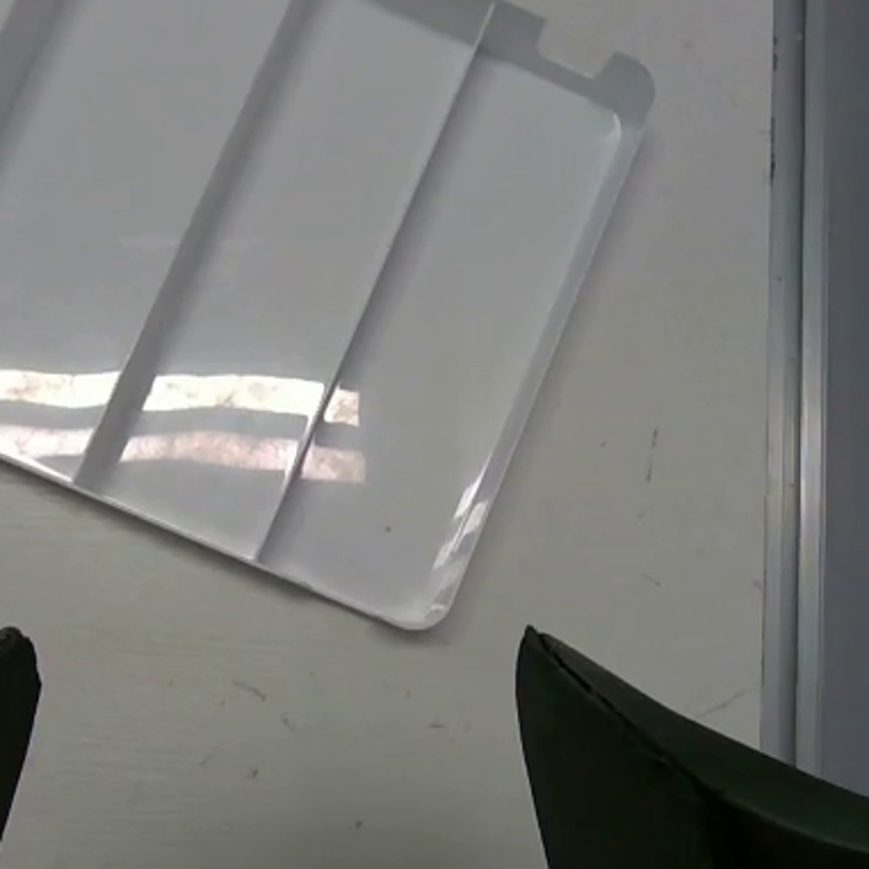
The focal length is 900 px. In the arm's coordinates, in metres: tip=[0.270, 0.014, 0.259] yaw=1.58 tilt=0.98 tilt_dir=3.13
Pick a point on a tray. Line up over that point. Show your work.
Tray: pixel (229, 258)
Where the gripper would land: (281, 638)
Error right in the image ≈ -0.024 m
Error up in the image ≈ 0.168 m
Image right, in the arm's axes = (cos(yaw), sin(yaw)) = (cos(1.58), sin(1.58)) = (-0.009, 1.000)
Image up, in the arm's axes = (-sin(yaw), cos(yaw)) = (-1.000, -0.009)
Move = error right · image right + error up · image up = -0.024 · (-0.009, 1.000) + 0.168 · (-1.000, -0.009) = (-0.168, -0.026) m
Goal = tip + move = (0.270, 0.014) + (-0.168, -0.026) = (0.102, -0.012) m
Length of the move = √((-0.168)² + (-0.026)²) = 0.170 m
Lined up already (within 0.02 m)? 0.170 ≥ 0.02, so no
